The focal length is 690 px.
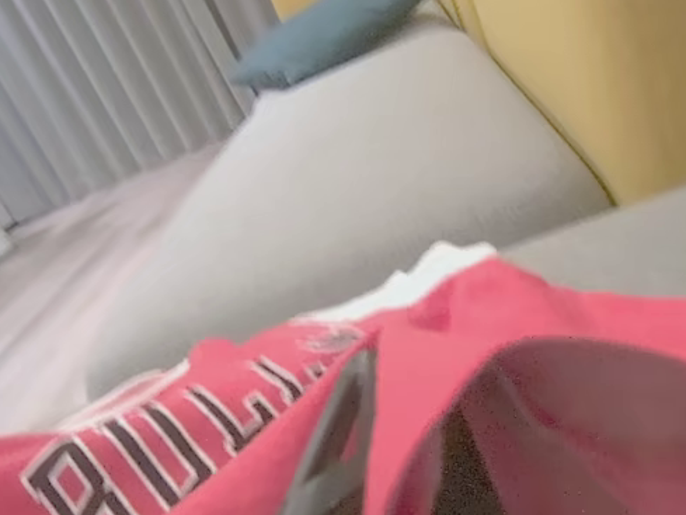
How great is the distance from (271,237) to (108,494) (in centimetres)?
48.1

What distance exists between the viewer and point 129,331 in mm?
713

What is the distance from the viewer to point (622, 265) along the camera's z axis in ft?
1.171

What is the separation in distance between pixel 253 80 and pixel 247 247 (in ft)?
4.104

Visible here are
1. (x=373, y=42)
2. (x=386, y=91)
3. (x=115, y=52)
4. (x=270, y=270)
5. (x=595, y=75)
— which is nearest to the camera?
(x=595, y=75)

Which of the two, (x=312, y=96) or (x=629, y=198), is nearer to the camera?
(x=629, y=198)

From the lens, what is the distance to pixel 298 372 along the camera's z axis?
30.3cm

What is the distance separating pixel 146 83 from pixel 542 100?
3339 mm

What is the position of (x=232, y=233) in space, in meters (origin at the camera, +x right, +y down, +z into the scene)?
(-0.121, -0.025, 0.772)

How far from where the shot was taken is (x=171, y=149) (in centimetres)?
398.0

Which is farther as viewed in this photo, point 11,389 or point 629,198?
point 11,389

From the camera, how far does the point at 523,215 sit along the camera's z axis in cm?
61.7

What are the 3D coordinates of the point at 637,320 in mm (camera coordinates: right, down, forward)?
(126, 27, 287)

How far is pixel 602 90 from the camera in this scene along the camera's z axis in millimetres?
571

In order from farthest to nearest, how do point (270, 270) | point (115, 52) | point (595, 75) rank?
point (115, 52) → point (270, 270) → point (595, 75)

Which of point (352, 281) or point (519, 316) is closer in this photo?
point (519, 316)

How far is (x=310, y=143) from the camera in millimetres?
1008

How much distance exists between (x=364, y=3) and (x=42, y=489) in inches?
64.82

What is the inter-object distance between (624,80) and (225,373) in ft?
1.311

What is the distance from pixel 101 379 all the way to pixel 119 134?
3517 millimetres

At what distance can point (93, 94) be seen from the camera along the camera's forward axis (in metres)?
3.904

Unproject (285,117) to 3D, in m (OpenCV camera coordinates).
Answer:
(-0.106, -0.258, 1.320)

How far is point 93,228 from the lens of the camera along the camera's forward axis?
317.6 cm
